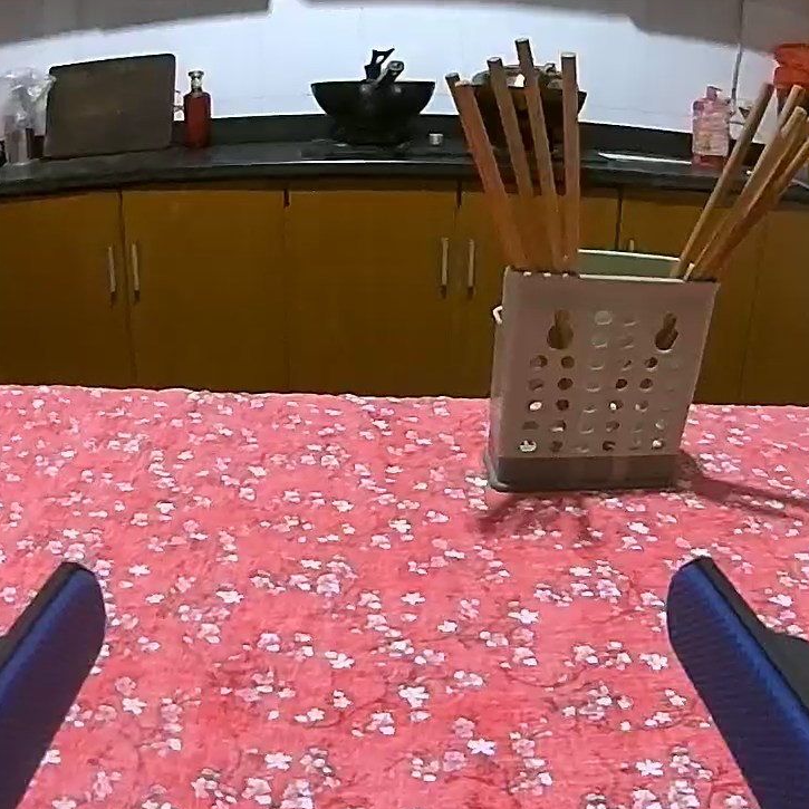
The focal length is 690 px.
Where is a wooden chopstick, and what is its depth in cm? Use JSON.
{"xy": [504, 223], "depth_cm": 36.1}
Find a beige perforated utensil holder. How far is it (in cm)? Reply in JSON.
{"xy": [598, 349], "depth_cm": 39.4}
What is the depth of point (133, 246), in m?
1.467
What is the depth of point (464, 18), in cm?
182.4
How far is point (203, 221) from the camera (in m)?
1.456
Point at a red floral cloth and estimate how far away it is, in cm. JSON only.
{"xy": [387, 772], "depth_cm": 22.9}
